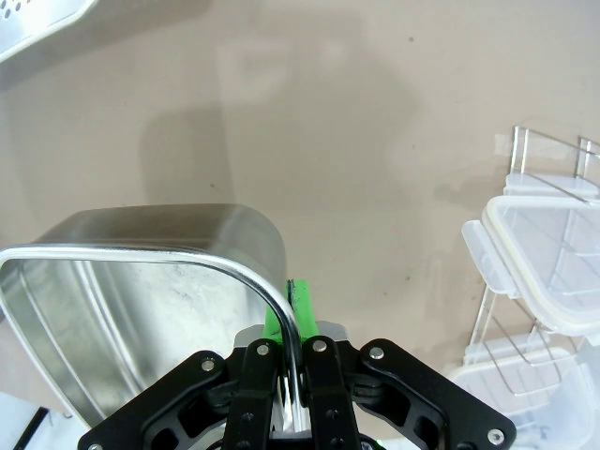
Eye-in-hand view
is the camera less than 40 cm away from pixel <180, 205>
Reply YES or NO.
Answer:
YES
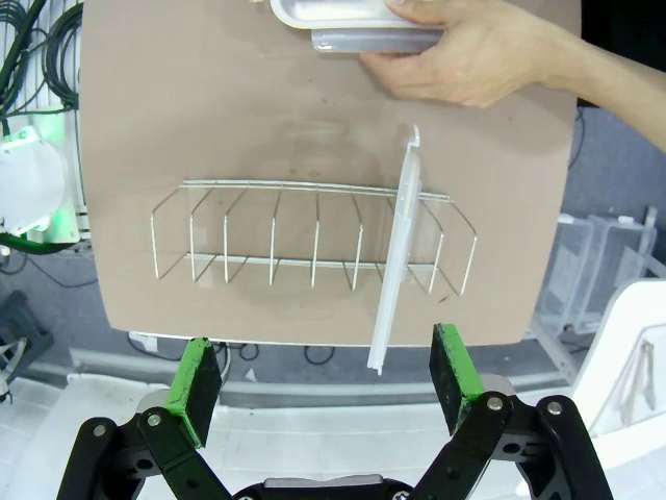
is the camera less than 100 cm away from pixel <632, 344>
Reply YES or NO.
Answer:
YES
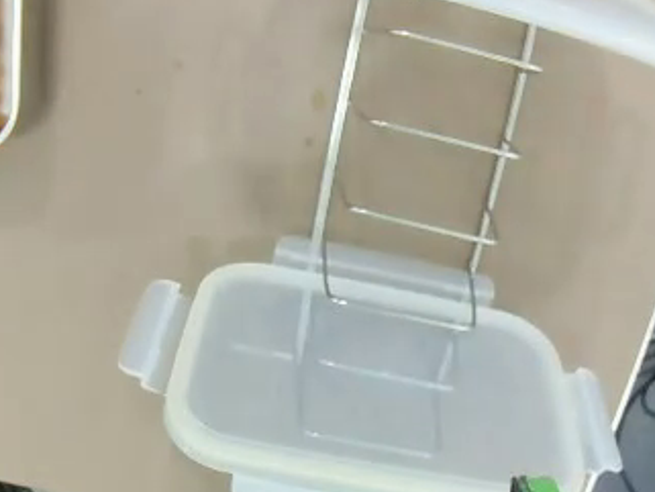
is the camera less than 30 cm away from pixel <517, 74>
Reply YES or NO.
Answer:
NO
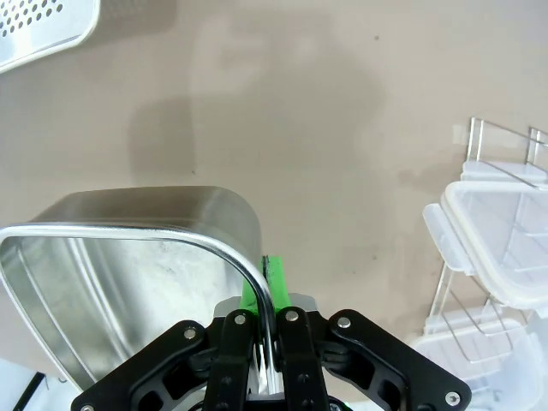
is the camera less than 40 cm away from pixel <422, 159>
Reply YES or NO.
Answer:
YES
